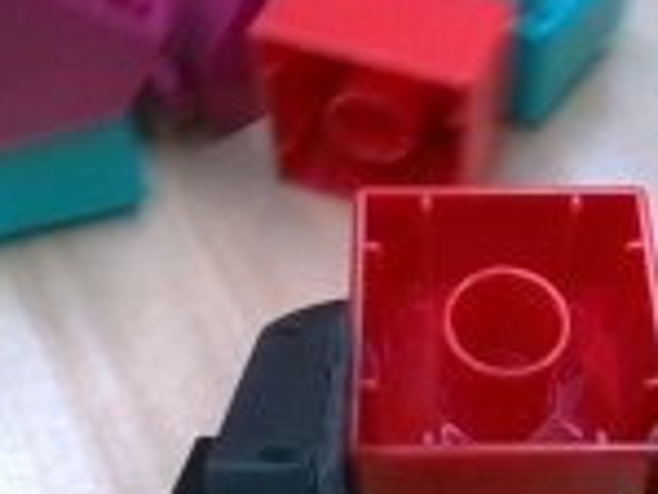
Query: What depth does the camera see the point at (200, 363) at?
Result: 13.5 cm
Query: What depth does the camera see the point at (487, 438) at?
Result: 9.0 cm
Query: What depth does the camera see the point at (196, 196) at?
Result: 15.4 cm
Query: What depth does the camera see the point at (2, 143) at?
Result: 13.0 cm
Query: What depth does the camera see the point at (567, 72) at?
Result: 15.6 cm
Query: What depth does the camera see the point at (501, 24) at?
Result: 12.9 cm
